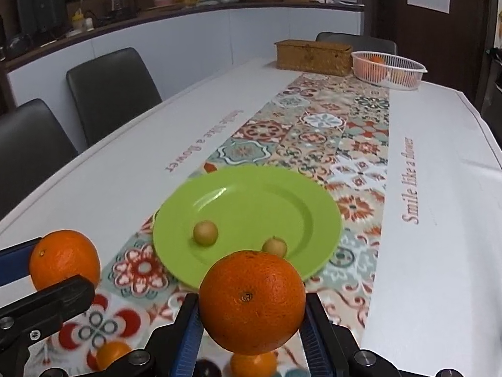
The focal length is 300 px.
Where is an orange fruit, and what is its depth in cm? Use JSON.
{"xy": [251, 294], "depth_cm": 9.9}
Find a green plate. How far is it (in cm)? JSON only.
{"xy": [253, 203], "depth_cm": 38.9}
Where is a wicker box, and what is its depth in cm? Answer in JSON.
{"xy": [329, 58], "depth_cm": 86.9}
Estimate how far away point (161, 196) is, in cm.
42.4
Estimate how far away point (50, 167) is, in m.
0.76
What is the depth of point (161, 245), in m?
0.32
